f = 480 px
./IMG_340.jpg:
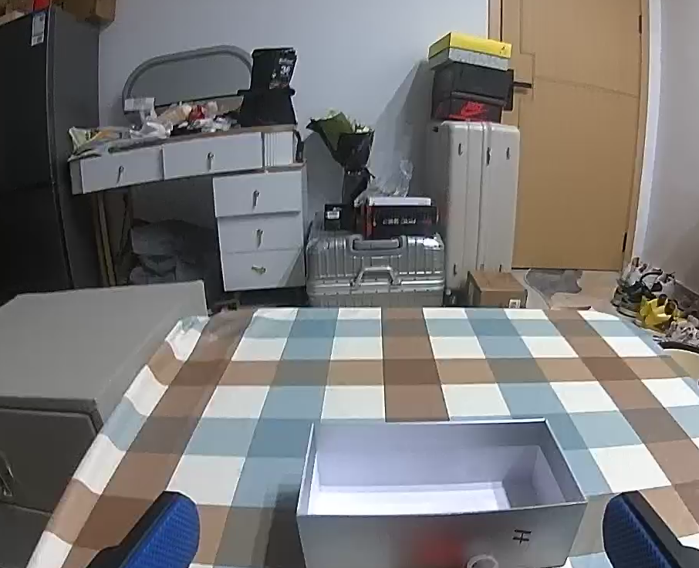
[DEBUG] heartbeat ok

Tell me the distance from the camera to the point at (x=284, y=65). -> 1.67 meters.
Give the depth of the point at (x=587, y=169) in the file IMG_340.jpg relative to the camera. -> 2.23 meters.
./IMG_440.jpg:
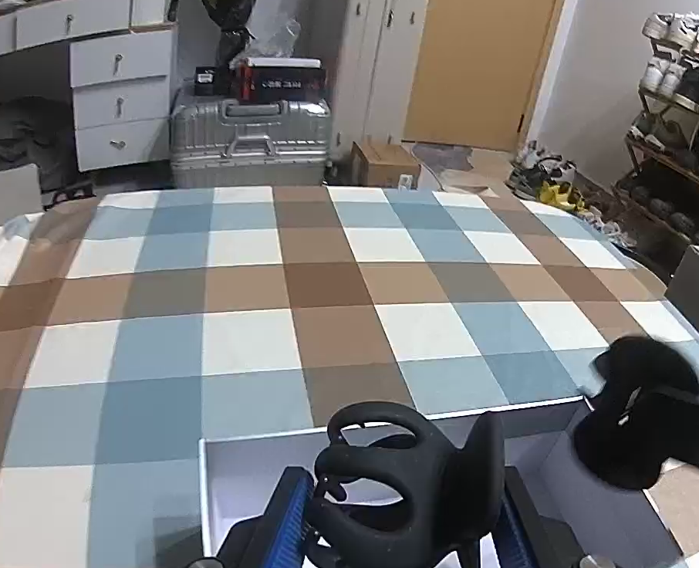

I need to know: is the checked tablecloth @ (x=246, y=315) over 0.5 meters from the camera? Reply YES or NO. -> NO.
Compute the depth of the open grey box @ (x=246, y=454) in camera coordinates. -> 0.18 meters.
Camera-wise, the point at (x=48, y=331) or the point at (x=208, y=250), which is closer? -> The point at (x=48, y=331).
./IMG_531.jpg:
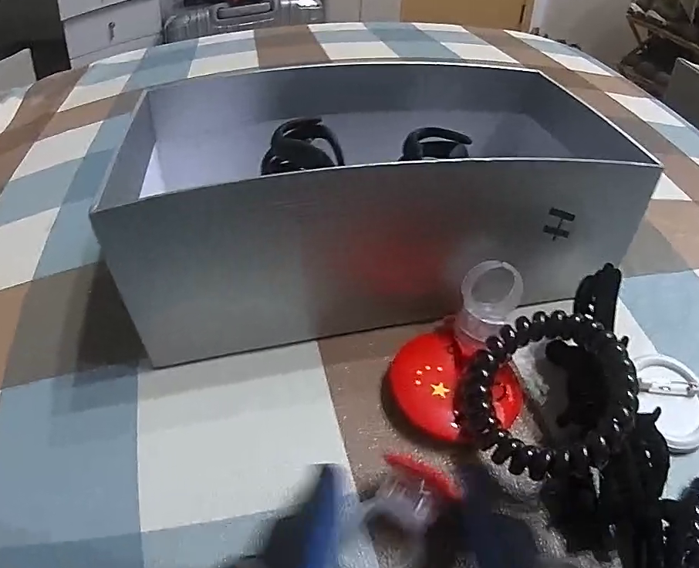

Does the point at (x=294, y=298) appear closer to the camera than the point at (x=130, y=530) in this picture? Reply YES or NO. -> NO.
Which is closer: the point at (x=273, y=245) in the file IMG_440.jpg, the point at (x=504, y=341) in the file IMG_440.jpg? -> The point at (x=504, y=341) in the file IMG_440.jpg.
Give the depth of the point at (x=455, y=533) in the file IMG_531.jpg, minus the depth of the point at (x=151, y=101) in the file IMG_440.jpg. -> -1.29 meters.
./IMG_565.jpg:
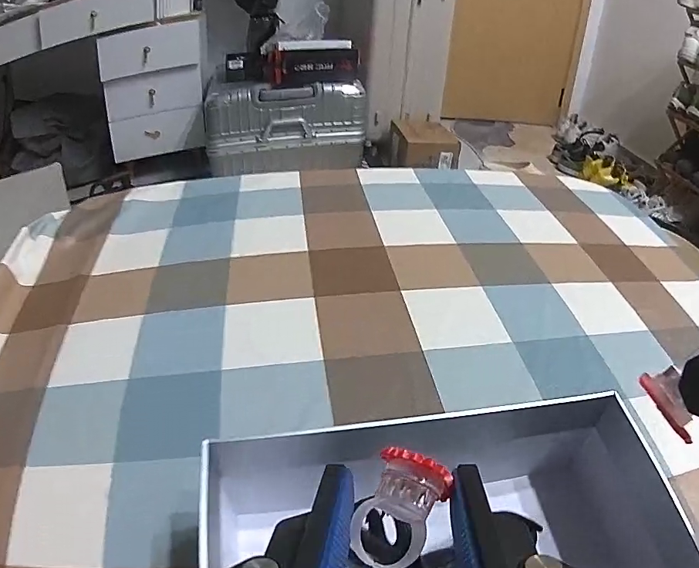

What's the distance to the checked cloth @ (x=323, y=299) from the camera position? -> 0.34 meters.
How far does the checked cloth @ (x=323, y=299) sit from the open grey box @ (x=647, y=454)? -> 0.24 meters.
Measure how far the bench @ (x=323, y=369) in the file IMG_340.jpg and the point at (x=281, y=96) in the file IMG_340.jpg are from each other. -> 1.46 meters.
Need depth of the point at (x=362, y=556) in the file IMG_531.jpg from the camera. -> 0.11 meters.
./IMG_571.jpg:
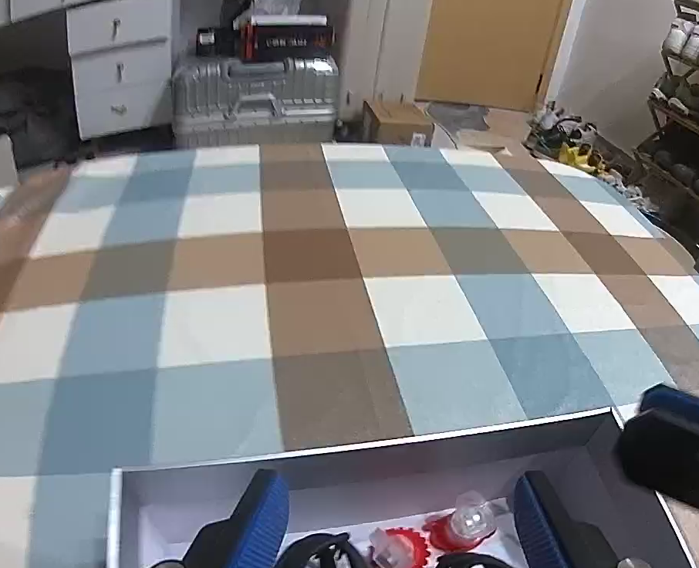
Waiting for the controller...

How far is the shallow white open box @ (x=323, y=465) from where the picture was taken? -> 0.14 meters.
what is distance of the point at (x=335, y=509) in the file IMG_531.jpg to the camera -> 0.09 meters.
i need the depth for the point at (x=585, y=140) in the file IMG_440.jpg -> 2.05 meters.
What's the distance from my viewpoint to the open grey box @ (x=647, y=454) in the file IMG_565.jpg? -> 0.16 meters.
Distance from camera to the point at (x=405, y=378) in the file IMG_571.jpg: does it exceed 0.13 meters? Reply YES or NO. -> YES.
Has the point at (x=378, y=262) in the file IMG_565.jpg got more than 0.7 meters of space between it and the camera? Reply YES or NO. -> NO.
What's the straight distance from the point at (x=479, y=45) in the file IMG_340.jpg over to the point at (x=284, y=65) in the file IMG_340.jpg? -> 0.75 meters.
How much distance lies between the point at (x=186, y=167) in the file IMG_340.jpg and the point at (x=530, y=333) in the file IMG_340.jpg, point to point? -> 1.48 meters.
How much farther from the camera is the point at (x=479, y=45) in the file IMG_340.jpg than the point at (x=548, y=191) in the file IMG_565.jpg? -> 1.14 meters.
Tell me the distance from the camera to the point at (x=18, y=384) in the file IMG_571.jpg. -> 0.22 meters.
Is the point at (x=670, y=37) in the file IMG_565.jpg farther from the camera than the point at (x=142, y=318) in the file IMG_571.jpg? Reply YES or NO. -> YES.
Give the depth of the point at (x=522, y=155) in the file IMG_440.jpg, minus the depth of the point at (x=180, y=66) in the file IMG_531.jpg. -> 1.74 meters.
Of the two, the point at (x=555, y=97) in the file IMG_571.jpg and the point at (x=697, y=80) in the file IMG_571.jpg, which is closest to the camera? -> The point at (x=697, y=80) in the file IMG_571.jpg.
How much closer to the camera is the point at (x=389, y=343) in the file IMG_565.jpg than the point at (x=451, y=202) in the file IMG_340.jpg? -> 1.45 meters.
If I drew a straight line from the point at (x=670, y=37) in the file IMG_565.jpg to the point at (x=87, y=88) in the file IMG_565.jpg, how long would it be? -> 2.42 meters.
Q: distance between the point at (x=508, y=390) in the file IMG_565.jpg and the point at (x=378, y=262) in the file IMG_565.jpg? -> 0.15 meters.
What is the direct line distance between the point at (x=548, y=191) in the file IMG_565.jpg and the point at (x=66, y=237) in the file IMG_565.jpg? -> 0.53 meters.
